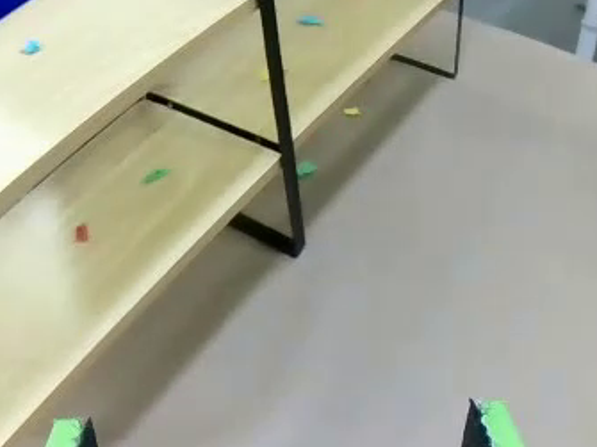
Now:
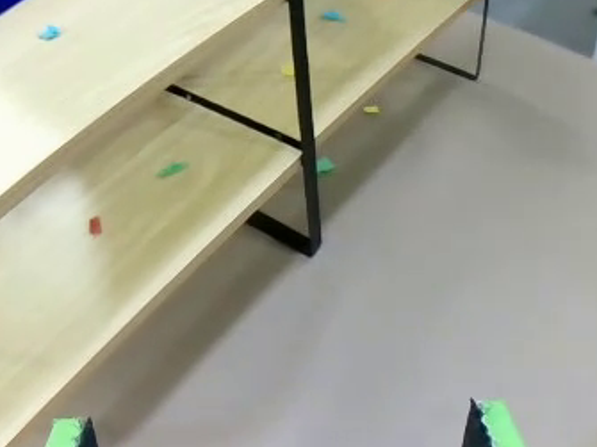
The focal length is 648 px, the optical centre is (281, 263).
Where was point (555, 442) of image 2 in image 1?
[540, 429]
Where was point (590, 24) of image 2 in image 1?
[573, 18]
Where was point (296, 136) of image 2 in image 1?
[275, 139]
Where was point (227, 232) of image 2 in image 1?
[210, 234]
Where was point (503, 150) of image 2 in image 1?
[482, 146]
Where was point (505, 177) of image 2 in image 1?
[484, 172]
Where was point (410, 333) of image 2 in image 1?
[395, 328]
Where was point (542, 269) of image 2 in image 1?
[523, 261]
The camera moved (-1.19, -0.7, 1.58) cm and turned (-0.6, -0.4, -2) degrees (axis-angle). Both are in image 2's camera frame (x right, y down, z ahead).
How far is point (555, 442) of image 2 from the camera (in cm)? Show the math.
Same point in image 1: (540, 429)
Lens distortion: too large to triangulate
Estimated depth ≈ 57.6 cm
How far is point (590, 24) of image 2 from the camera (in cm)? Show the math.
Same point in image 1: (573, 18)
Lens distortion: too large to triangulate
Estimated depth ≈ 245.4 cm
